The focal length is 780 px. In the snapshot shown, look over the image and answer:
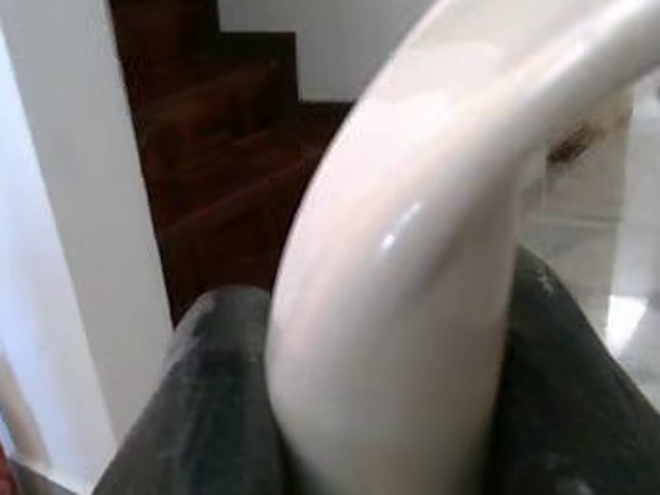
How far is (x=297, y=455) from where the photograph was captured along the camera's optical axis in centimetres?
6.4

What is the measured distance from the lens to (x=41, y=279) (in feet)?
3.006

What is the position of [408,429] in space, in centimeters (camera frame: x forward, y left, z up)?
(6.1, -0.6, -1.5)

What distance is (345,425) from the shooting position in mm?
61

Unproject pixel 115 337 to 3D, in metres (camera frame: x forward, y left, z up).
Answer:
(0.956, 0.271, -0.113)

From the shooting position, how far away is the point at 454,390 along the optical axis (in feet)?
0.201

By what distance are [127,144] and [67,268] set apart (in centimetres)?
16.5

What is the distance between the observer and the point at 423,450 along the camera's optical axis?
0.206ft

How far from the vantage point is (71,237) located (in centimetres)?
88.0

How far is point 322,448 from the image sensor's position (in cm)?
6.2

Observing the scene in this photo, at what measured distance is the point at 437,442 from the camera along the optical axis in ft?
0.206

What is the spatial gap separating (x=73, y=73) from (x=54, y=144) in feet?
0.265

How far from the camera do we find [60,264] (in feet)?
2.893

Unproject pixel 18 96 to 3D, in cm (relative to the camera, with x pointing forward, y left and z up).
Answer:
(80.9, 32.8, 15.9)
